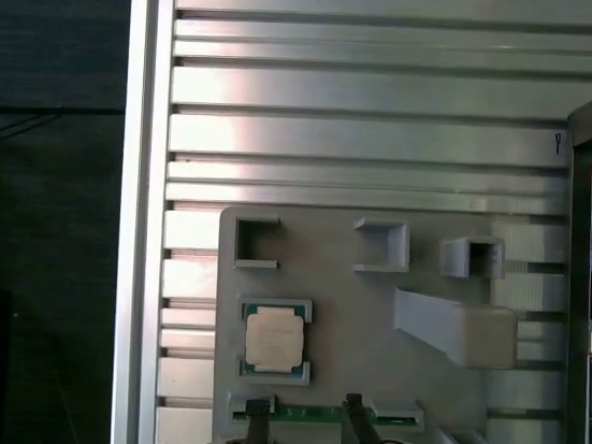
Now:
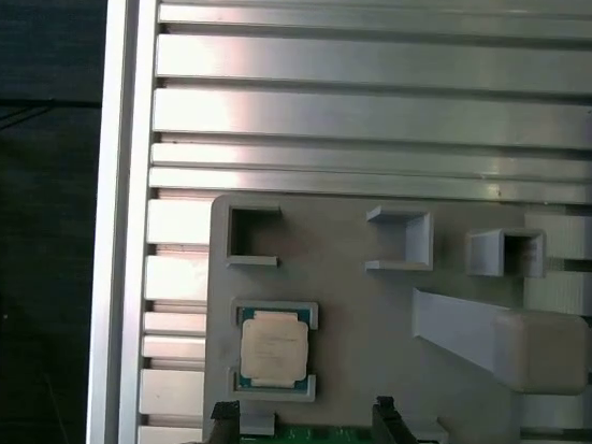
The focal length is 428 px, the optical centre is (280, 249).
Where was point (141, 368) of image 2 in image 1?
[159, 357]
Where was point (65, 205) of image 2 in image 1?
[73, 208]
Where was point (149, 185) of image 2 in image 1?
[166, 198]
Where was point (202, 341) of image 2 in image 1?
[212, 333]
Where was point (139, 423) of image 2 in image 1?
[157, 404]
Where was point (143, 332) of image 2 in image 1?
[161, 326]
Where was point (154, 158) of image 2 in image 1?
[170, 175]
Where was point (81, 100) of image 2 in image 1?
[88, 107]
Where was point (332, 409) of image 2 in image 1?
[324, 391]
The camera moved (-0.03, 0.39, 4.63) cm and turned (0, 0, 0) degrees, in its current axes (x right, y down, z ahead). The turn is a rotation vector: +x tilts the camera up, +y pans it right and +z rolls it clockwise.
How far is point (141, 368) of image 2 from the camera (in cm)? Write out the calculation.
Same point in image 1: (159, 357)
Lens distortion: small
With the camera's turn undone = (159, 357) rotated by (0, 0, 0) degrees = (159, 357)
Shift in x = 159 - 141 = 18 px
Pixels from centre = 159 - 280 = -121 px
Depth = (focal length * move right - pixels from centre * move ahead) / shift = (428 * (-0.03) - (-121) * 4.63) / 18 = (-12.84 - (-560.23)) / 18 = 547.39 / 18 = 30.4 cm
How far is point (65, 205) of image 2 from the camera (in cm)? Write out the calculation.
Same point in image 1: (73, 208)
Lens distortion: small
With the camera's turn undone = (73, 208) rotated by (0, 0, 0) degrees = (73, 208)
Shift in x = 73 - 65 = 8 px, too small to triangulate
Depth ~ 116.4 cm
